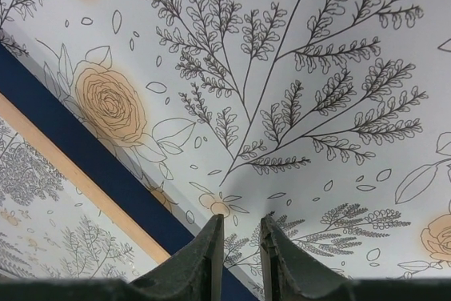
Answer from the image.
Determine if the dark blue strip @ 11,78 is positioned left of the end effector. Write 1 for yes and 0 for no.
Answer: 1
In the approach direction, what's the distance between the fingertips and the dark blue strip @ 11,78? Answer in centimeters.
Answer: 5.3
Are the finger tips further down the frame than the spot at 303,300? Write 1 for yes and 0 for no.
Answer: 0
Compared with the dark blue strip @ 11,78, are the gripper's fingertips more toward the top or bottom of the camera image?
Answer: bottom
